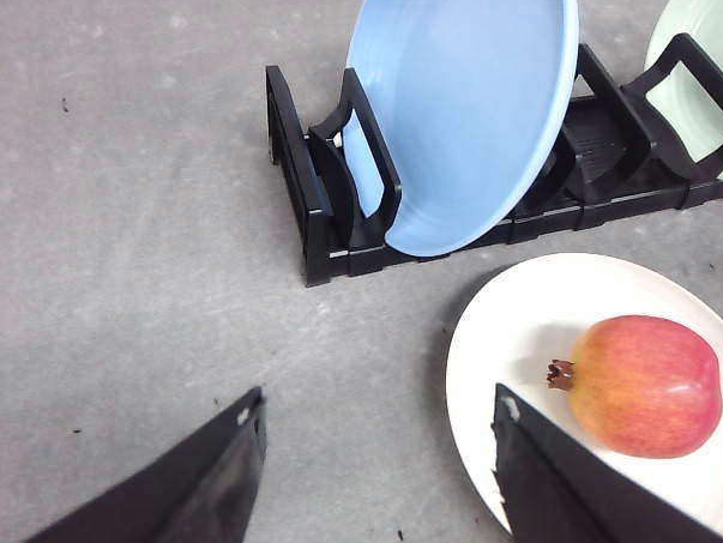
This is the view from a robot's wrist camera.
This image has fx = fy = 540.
In camera coordinates, pixel (x=465, y=145) has a depth of 328 mm.
The camera sees pixel (x=245, y=179) at a depth of 404 mm.
Pixel (x=373, y=482) lies at roughly 303 mm from the camera.
